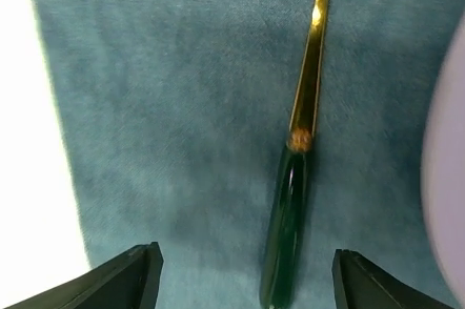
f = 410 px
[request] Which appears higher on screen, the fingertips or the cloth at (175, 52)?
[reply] the cloth at (175, 52)
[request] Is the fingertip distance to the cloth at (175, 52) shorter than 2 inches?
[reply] nope
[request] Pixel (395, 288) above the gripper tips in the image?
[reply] nope
